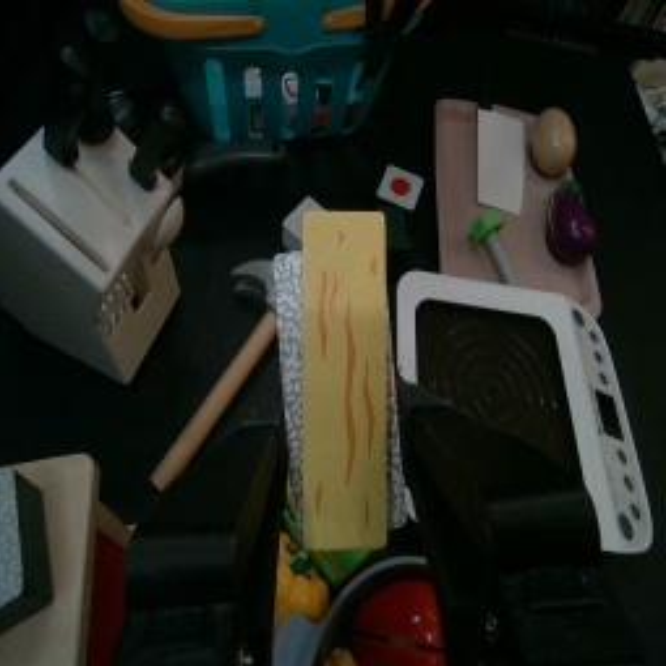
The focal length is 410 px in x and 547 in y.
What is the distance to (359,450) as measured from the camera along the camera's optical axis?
94mm

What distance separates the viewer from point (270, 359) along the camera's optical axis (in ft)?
0.994

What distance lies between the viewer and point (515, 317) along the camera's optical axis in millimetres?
315

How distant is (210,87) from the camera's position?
1.113 feet

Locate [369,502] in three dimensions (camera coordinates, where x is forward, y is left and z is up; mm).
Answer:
(93, -8, -29)

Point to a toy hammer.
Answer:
(223, 400)

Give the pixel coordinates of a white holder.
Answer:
[90,233]

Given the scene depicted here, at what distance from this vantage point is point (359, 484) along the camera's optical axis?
0.093m

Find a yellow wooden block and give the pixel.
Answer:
(343,380)

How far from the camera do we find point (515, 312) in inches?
12.40

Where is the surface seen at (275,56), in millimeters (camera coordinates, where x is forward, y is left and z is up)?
(325, 46, 165)

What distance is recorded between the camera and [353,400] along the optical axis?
9.4 cm

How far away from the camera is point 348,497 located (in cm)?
9.3
